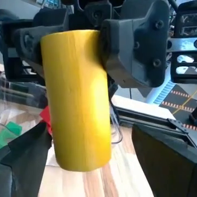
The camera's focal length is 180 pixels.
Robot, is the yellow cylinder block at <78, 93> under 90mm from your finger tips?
Yes.

